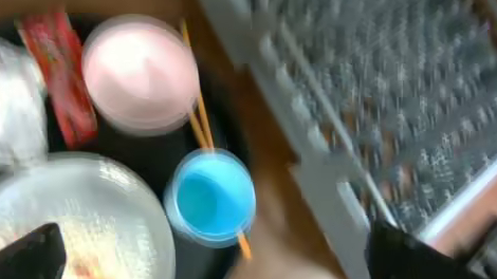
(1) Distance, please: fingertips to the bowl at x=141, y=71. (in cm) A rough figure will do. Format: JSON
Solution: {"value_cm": 34}
